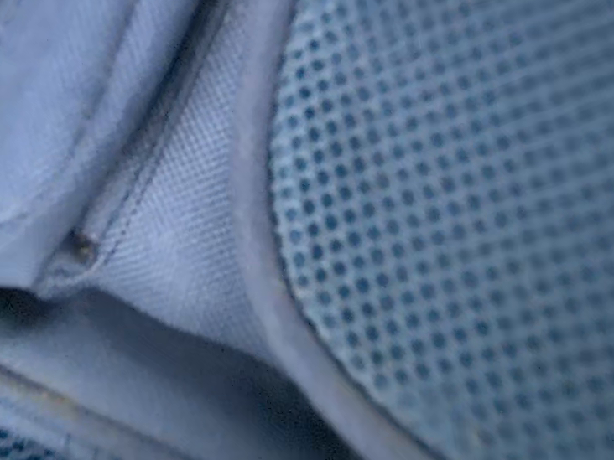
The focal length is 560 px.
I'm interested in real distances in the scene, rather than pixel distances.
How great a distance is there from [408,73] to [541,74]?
13 millimetres

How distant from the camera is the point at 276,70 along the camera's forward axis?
0.069 meters

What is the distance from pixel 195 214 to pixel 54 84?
29 millimetres

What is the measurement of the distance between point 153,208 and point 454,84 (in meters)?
0.045

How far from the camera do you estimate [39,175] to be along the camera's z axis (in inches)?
3.14

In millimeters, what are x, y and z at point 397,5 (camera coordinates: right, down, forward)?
(10, -25, 69)

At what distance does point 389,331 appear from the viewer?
6.9 cm

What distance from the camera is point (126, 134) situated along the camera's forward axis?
0.270 ft

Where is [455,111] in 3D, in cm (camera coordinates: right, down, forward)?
(1.5, -1.2, 6.8)

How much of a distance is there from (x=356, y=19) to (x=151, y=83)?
3.1 cm

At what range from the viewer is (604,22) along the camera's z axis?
0.219 ft

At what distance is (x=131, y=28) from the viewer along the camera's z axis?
0.078 metres

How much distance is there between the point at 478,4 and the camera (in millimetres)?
68

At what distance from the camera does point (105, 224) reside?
8.6cm

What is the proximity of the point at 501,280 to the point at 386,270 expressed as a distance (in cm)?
1.1

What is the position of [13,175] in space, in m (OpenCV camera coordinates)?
(-0.046, -0.008, 0.080)

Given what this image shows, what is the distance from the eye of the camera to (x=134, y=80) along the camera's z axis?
8.0 cm
